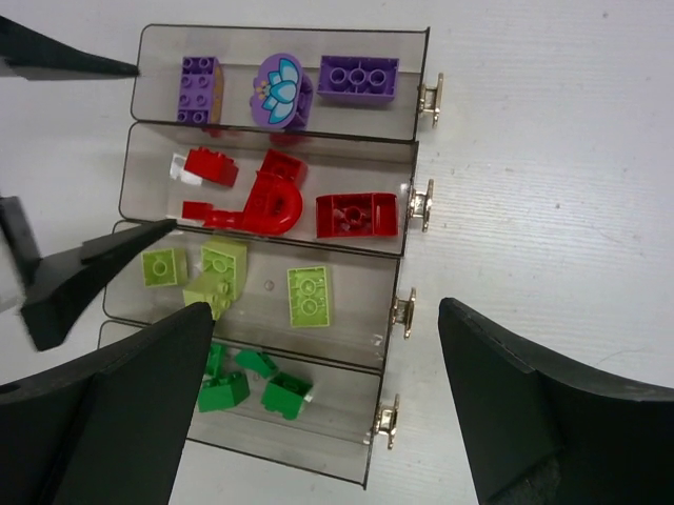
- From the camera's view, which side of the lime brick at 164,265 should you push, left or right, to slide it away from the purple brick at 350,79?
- right
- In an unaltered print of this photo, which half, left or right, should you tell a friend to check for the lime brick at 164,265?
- left
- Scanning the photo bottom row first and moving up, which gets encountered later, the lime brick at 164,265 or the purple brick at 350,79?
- the purple brick
